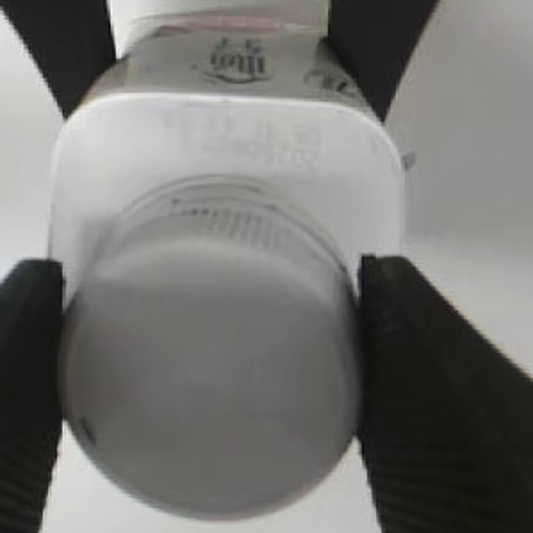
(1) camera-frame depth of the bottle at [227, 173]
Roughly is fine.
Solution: 13 cm from the camera.
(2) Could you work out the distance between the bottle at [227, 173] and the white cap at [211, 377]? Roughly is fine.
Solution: Roughly 3 cm in a straight line.
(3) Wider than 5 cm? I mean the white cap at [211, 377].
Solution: No.
